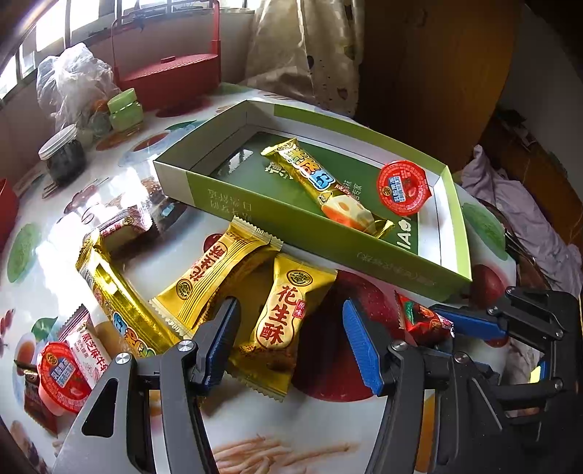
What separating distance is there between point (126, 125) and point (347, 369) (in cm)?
39.0

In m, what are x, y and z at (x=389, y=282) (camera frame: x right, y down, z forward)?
(0.069, 0.026, 0.143)

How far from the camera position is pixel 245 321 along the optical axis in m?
0.121

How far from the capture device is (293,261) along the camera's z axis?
0.131 meters

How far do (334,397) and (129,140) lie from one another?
36.1 cm

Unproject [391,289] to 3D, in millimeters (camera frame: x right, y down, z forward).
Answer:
(70, 31, 141)

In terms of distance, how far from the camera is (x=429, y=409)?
0.091 metres

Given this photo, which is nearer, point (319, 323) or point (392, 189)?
point (319, 323)

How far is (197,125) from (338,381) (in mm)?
311

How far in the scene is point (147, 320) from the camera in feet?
0.310

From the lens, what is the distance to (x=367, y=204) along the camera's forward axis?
0.598 ft

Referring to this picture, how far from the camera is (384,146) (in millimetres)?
205

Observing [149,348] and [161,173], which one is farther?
[161,173]

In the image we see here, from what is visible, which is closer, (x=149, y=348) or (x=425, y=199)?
(x=149, y=348)

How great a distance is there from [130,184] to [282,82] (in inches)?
21.42

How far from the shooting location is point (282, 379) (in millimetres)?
94

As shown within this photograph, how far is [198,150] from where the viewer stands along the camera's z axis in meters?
0.184

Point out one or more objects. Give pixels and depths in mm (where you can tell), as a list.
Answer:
- green box [330, 243]: 135 mm
- red jelly cup [403, 187]: 165 mm
- gold snack bar [321, 186]: 159 mm
- plastic bag [73, 88]
- gold peanut candy packet [281, 321]: 104 mm
- red lidded basket [168, 77]: 257 mm
